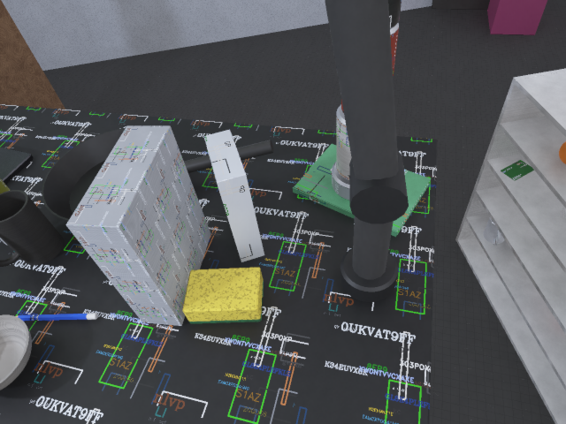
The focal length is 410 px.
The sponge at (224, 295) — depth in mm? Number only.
539
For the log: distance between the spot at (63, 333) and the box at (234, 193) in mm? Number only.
315
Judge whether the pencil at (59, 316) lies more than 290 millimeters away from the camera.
yep
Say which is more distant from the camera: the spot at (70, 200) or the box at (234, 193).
spot at (70, 200)
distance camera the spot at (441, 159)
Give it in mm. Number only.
1931
